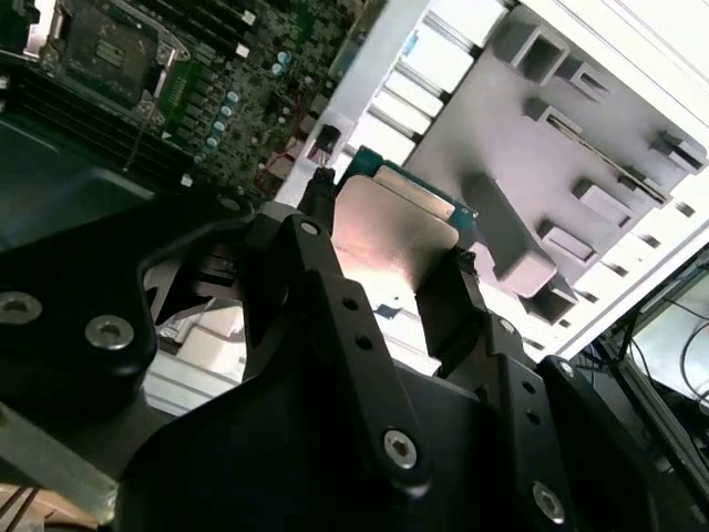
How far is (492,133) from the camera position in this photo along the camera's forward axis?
0.368 m

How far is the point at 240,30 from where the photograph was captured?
0.313m

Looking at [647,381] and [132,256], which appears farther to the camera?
[647,381]

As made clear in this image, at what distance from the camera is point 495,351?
0.103 meters

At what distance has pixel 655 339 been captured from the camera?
140.8cm

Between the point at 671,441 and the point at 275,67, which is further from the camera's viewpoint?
the point at 671,441

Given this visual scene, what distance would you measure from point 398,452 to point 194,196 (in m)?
0.073

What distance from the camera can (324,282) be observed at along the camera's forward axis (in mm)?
88

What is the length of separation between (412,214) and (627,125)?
1.056 ft

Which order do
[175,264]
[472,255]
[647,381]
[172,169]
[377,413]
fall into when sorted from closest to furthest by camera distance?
[377,413] < [175,264] < [472,255] < [172,169] < [647,381]

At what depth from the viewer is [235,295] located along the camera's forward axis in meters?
0.106

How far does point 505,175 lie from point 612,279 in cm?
17.5

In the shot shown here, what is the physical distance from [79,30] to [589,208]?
440mm

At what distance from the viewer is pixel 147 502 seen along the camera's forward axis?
0.051 metres

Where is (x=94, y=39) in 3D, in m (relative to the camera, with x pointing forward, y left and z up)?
(0.317, 0.188, 0.164)

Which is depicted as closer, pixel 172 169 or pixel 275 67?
pixel 275 67

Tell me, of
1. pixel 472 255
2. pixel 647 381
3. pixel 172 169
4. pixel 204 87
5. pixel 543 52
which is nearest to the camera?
pixel 472 255

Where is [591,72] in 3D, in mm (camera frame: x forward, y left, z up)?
(320, -175, 141)

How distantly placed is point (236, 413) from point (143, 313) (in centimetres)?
2.2

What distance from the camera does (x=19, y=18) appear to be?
0.312 meters

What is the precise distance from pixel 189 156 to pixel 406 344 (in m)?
0.298

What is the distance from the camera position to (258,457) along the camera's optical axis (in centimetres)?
6.1

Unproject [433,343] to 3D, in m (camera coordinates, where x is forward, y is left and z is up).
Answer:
(0.136, -0.025, -0.024)
